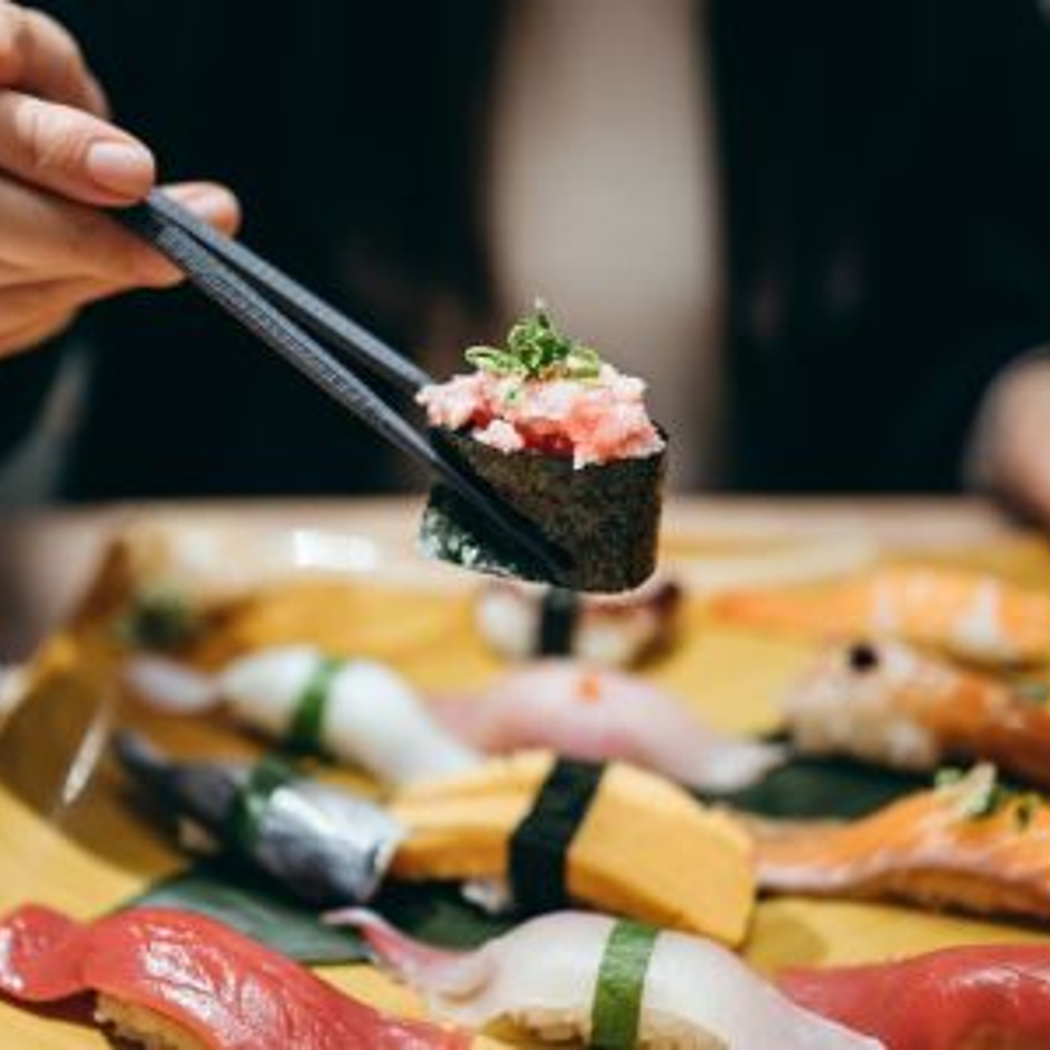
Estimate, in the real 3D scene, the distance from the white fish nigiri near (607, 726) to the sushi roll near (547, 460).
~10.4 cm
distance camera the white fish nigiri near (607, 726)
36.6 cm or so.
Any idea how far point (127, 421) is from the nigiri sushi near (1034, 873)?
32.5 cm
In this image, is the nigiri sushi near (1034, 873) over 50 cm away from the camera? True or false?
False.
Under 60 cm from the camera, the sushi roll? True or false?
True.
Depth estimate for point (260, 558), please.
I'd estimate 44.0 cm.
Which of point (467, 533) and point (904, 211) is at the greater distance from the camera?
Point (904, 211), I'd say.
